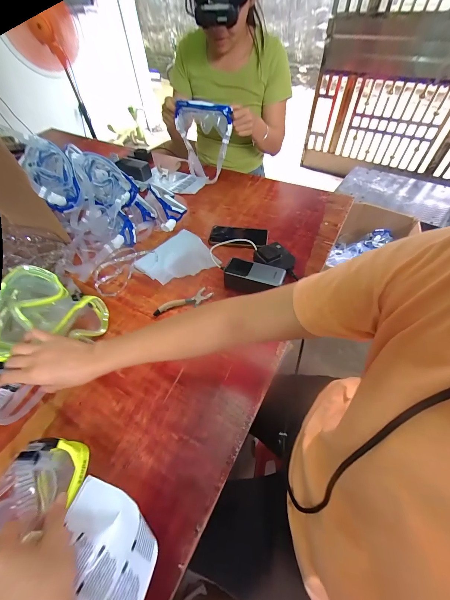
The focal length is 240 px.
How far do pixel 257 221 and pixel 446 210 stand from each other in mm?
1725

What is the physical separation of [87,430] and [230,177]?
2.884ft

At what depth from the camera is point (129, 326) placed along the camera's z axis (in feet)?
1.68

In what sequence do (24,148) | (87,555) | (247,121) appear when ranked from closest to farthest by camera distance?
(87,555) → (24,148) → (247,121)

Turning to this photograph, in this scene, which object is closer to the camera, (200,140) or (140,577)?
(140,577)

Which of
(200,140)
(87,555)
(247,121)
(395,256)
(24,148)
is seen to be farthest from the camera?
(200,140)

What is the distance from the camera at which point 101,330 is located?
1.612 feet

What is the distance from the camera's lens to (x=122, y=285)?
1.936 feet

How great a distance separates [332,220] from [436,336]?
60.3 centimetres

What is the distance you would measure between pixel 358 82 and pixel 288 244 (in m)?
2.29

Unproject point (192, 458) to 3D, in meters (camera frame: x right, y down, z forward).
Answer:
(-0.049, 0.235, 0.358)

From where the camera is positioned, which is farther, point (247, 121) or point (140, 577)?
point (247, 121)

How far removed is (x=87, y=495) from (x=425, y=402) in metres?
0.37

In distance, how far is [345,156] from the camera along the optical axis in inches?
86.79

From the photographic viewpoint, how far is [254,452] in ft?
2.77

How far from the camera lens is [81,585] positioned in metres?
0.23

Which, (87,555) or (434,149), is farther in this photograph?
(434,149)

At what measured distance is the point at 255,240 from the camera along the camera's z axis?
662 mm

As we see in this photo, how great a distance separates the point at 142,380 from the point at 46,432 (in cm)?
16.4

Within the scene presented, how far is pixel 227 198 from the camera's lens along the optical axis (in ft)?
2.63

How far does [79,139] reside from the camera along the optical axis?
119.3 cm

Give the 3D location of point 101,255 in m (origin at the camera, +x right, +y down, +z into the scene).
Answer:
(-0.301, -0.110, 0.584)

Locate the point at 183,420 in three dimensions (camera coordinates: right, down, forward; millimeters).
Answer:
(-68, 195, 393)
